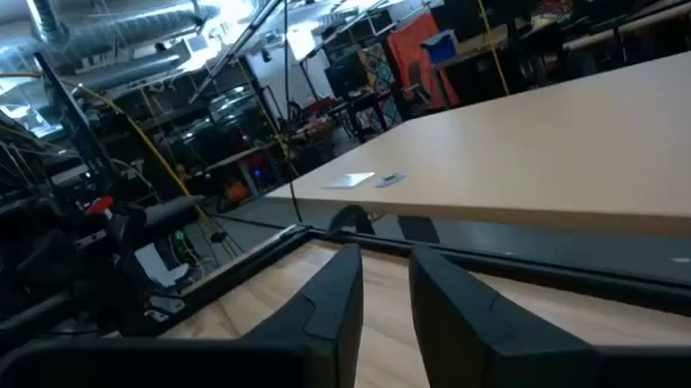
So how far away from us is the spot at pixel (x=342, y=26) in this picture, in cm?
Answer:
About 505.4 centimeters from the camera.
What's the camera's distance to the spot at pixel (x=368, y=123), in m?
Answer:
The depth is 4.083 meters.
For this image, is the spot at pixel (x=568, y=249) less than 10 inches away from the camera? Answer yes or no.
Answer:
no
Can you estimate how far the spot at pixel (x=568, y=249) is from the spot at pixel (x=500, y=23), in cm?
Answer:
Somewhere around 261.7 centimeters.
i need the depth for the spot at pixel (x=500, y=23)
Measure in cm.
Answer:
That's 259.1 centimeters.
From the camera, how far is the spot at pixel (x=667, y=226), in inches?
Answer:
It's 13.8 inches away.
